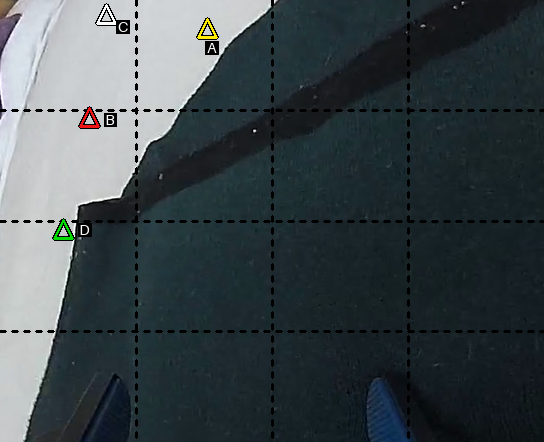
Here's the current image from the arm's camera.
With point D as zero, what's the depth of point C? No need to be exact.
123 millimeters.
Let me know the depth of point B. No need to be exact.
614 millimeters.
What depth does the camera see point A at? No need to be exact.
409 millimeters.
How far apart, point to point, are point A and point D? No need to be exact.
312 millimeters.
